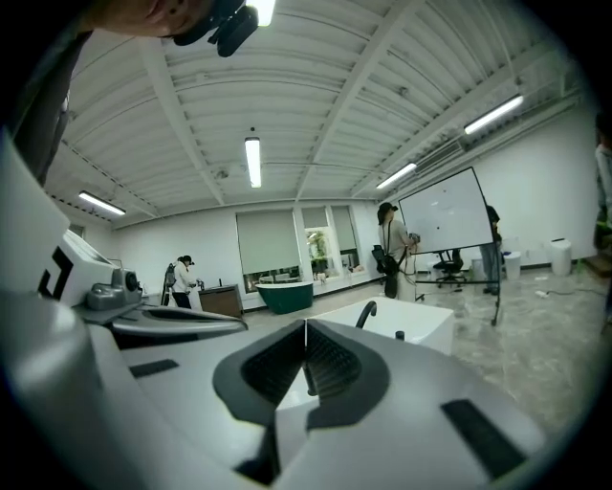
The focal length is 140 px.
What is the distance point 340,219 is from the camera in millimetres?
4288

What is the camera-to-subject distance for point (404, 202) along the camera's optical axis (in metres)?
1.968

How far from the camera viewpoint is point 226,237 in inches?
131.35

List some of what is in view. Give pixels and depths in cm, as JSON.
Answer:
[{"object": "spout", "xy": [366, 313], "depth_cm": 41.8}]

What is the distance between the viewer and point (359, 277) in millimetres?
4091

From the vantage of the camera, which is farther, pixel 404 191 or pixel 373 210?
pixel 373 210

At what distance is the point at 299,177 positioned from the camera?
307.2 centimetres

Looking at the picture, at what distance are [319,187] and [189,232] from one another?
357.1 cm

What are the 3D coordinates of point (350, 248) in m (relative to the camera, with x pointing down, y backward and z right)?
(0.019, -4.283, 1.290)

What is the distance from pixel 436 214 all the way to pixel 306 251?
296.6 centimetres

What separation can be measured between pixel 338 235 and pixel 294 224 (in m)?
1.332

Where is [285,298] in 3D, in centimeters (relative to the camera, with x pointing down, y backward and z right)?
(101.9, -281.3, -45.5)

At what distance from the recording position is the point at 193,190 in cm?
253.1

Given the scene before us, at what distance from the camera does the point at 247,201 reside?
3331mm

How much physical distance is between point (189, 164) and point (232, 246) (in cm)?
207.4

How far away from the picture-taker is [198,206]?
2.957 metres

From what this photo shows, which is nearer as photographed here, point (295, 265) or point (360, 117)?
point (360, 117)

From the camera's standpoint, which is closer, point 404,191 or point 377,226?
point 404,191
